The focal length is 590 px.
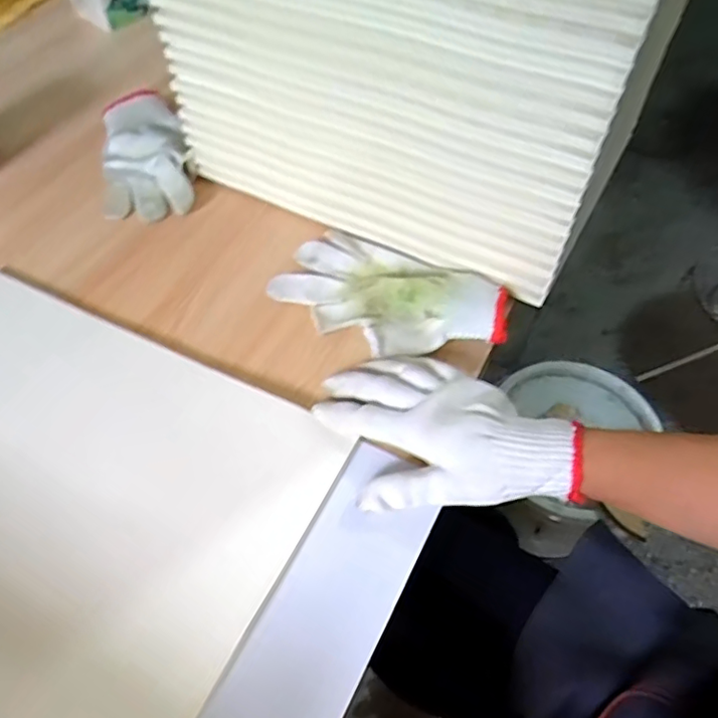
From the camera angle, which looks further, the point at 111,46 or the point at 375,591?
the point at 111,46

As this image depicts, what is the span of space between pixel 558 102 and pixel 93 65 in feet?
2.246

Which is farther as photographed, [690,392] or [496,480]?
[690,392]

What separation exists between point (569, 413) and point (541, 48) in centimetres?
59.7

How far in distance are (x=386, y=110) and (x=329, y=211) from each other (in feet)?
0.411

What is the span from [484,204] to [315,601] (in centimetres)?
31.1

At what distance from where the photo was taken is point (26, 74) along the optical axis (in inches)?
30.41

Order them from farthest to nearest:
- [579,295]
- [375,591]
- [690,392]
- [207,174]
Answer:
[579,295], [690,392], [207,174], [375,591]

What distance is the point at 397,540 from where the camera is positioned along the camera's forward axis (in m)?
0.391

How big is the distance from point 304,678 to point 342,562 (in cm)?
7.1

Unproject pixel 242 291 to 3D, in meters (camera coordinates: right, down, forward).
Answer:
(-0.101, -0.059, 0.512)

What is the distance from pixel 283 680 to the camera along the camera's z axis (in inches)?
14.24

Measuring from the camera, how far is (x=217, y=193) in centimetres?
59.1

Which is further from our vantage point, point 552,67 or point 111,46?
point 111,46

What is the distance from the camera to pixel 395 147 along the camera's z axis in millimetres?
460

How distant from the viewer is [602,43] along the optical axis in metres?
0.335

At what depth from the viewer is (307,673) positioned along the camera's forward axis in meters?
0.366

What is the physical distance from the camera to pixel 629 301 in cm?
156.1

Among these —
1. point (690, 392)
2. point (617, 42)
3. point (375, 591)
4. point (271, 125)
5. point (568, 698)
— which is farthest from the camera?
point (690, 392)

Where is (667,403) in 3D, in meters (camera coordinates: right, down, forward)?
(0.747, 0.108, 1.435)

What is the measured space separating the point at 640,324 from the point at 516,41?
3.809 feet

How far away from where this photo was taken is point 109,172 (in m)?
0.613

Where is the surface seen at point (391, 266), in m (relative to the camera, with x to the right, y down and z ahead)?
(0.029, -0.081, 0.519)
